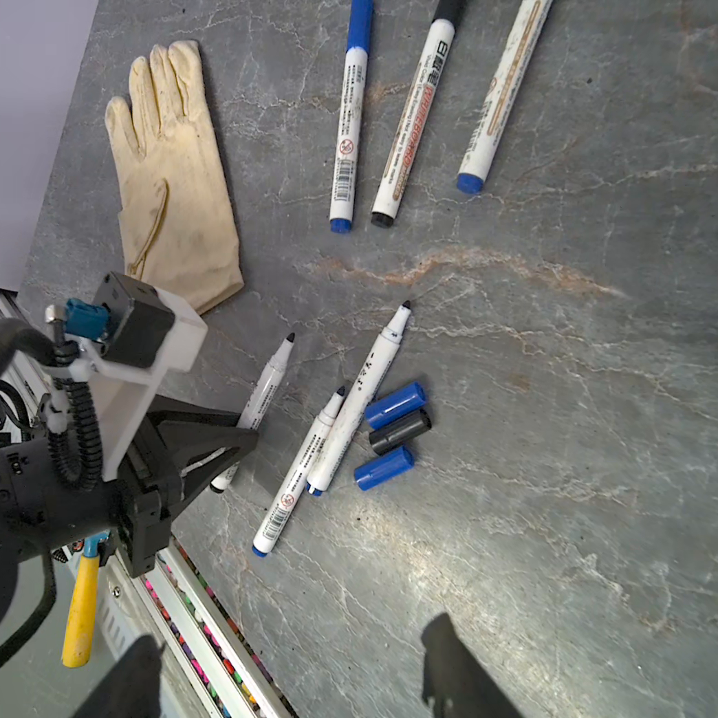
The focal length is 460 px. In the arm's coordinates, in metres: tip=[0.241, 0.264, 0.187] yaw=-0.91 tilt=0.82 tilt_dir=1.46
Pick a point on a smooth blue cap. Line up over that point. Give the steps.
Smooth blue cap: at (395, 462)
Where the gripper would land: (502, 524)
Error right in the image ≈ -0.053 m
Error up in the image ≈ 0.028 m
Image right, in the arm's axes = (cos(yaw), sin(yaw)) = (cos(-0.91), sin(-0.91)) = (0.614, -0.790)
Image up, in the arm's axes = (-sin(yaw), cos(yaw)) = (0.790, 0.614)
Move = error right × image right + error up × image up = -0.053 × (0.614, -0.790) + 0.028 × (0.790, 0.614) = (-0.010, 0.059) m
Target = tip + move = (0.241, 0.264) + (-0.010, 0.059) = (0.231, 0.323) m
Distance to move = √((-0.010)² + 0.059²) = 0.060 m
Already lined up (within 0.02 m)? 0.060 ≥ 0.02, so no
